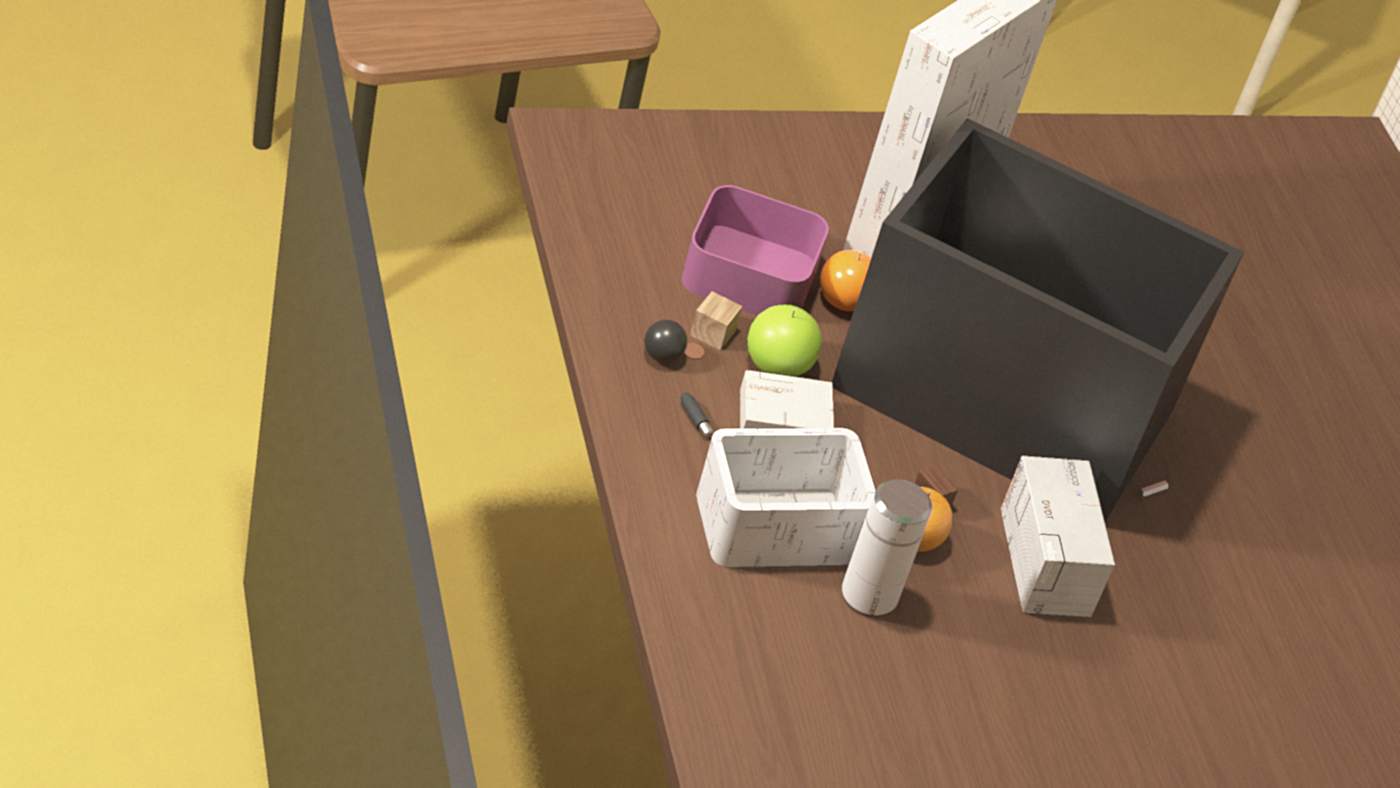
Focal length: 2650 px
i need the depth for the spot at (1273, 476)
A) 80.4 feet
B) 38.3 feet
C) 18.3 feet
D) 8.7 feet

D

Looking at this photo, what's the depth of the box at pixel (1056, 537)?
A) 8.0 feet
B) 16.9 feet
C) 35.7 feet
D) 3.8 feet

A

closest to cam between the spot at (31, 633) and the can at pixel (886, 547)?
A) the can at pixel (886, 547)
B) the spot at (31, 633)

A

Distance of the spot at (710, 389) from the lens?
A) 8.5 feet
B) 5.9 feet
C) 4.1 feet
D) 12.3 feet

A

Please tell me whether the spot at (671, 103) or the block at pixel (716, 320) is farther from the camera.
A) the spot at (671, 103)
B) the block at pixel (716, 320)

A

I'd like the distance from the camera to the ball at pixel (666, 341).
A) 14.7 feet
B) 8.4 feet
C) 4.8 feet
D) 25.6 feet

B

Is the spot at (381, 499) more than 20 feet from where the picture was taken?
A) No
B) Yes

A

